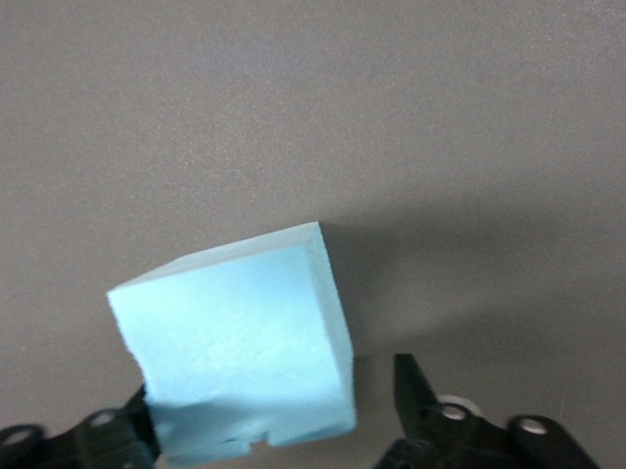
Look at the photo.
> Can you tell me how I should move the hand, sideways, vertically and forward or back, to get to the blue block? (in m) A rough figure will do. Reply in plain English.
My fingers reach the blue block once I move 0.01 m left, 0.04 m up and 0.06 m back.
